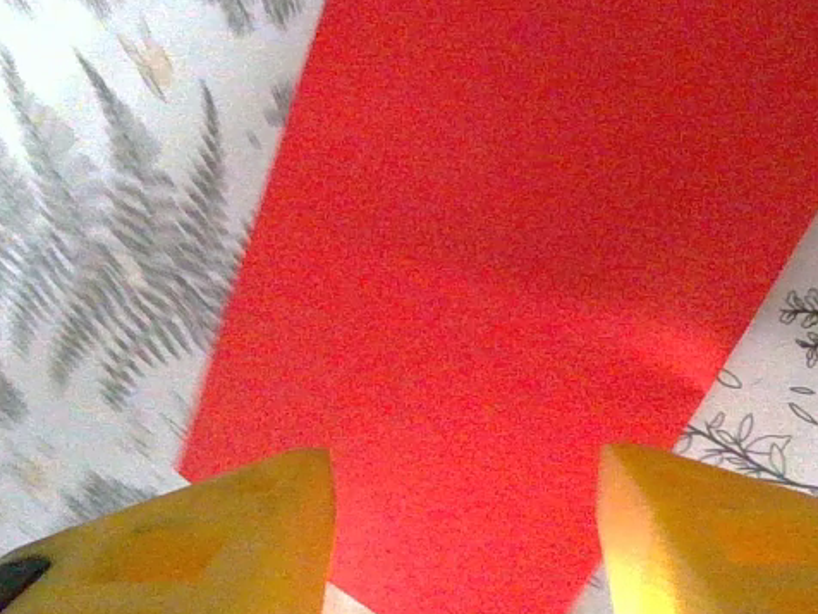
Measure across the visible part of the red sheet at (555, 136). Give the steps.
Physical size ≈ 10.4 cm
Edge pixels: (330, 1), (778, 270)
Size in pixels = √((778 - 330)² + (270 - 1)²) = 523 px
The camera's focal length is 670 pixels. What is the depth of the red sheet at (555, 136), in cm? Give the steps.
Depth = focal length · physical size / size in pixels = 670 · 10.4 / 523 = 13.3 cm
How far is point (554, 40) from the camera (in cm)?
12.7
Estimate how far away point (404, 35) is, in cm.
13.8
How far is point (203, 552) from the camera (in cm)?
7.1
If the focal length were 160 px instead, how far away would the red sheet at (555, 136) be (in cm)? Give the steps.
Depth = focal length · physical size / size in pixels = 160 · 10.4 / 523 = 3.2 cm
